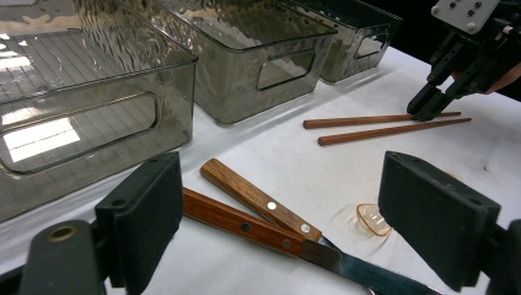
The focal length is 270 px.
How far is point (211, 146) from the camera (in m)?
0.231
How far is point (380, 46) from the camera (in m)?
0.398
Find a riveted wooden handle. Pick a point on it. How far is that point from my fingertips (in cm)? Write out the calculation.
Where the fingertips would meet: at (283, 165), depth ≈ 11.4 cm
Riveted wooden handle: at (215, 171), depth ≈ 19.8 cm
Forward = object depth − fingertip depth = 19.8 − 11.4 = 8.4 cm
Right of the fingertips ≈ -4.3 cm
Down from the fingertips ≈ 1.0 cm
Total distance = √(forward² + right² + down²) = √(8.4² + (-4.3)² + 1.0²) = 9.5 cm
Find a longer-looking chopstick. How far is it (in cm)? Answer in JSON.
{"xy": [332, 139], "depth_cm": 26.4}
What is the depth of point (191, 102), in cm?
20.0
